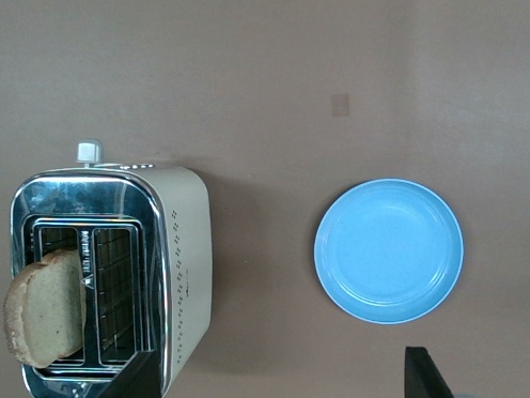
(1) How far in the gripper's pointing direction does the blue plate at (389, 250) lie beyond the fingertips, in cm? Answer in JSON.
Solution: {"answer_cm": 40.0}
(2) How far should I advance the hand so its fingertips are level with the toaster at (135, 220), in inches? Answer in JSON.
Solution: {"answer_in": 9.0}
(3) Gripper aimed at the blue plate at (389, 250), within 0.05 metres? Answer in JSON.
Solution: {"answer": false}
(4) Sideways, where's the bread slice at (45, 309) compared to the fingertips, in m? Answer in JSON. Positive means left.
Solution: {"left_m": 0.235}
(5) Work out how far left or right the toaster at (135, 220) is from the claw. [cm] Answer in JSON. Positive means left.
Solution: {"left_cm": 15.6}
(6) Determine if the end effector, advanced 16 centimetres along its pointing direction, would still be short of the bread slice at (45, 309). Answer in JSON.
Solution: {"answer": true}
